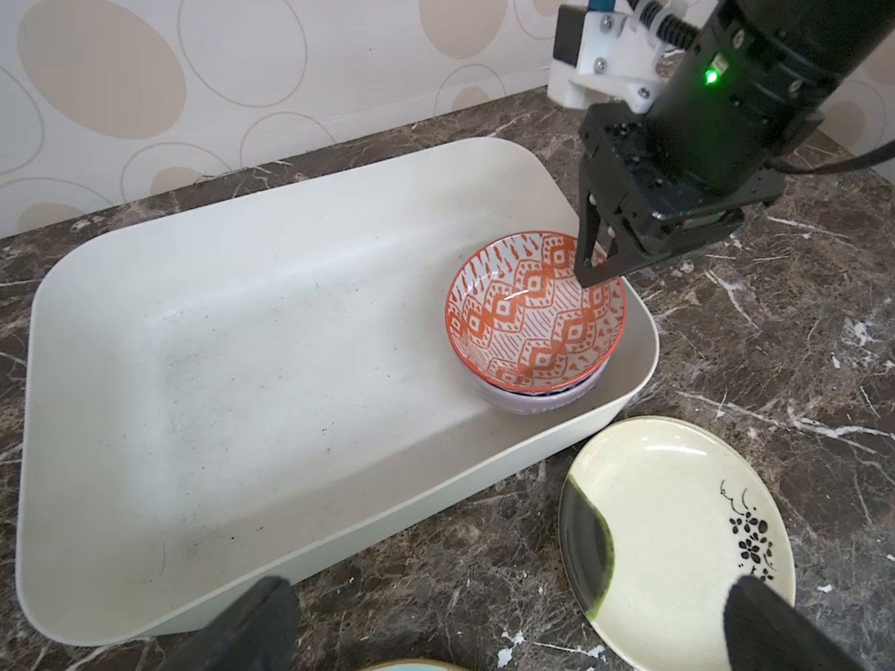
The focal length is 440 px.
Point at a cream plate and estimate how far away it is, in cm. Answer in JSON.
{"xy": [672, 523], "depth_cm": 30.0}
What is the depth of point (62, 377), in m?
0.27
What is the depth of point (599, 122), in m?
0.21
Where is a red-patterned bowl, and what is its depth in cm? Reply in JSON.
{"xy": [533, 328], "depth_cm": 33.2}
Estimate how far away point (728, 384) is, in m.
0.37
